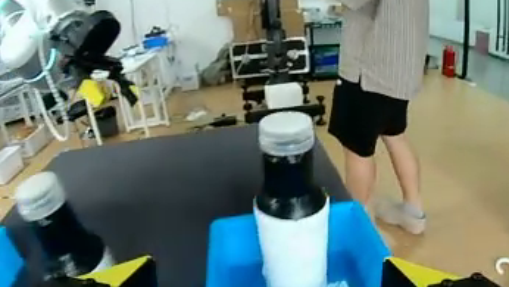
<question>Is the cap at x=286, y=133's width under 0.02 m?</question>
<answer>no</answer>
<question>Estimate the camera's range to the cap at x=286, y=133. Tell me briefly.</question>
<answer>The cap at x=286, y=133 lies at roughly 216 mm from the camera.</answer>
